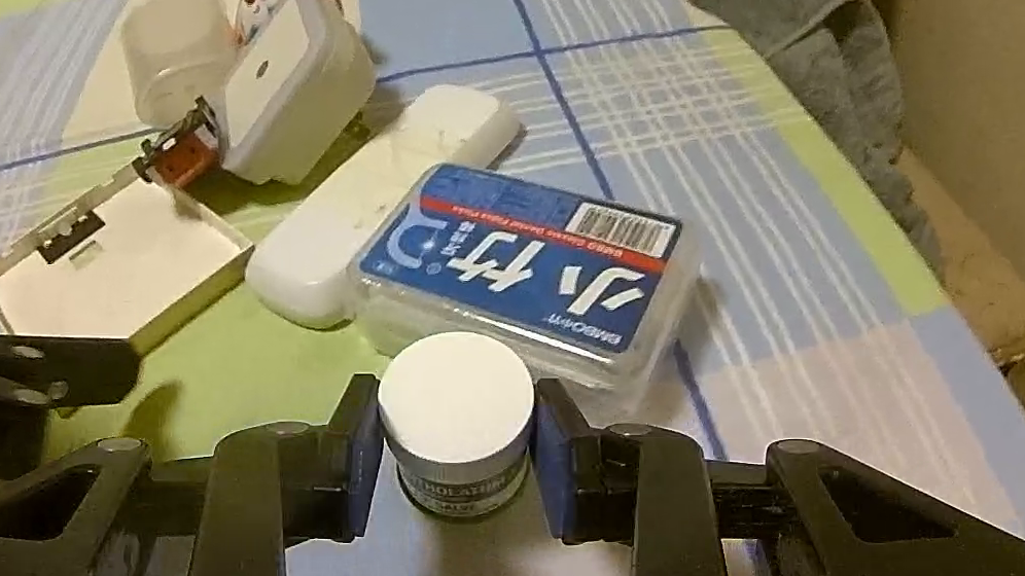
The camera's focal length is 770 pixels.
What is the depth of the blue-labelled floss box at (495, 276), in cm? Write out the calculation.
Actual size ~ 8.7 cm
Opposite edges: (364, 243), (681, 324)
Size in the image = sqrt((681 - 364)**2 + (324 - 243)**2) = 327 px
Distance from the camera = focal length * actual size / size in the image = 770 * 8.7 / 327 = 20.5 cm
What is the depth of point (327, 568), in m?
0.170
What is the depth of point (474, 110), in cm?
27.5
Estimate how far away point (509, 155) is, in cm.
27.9
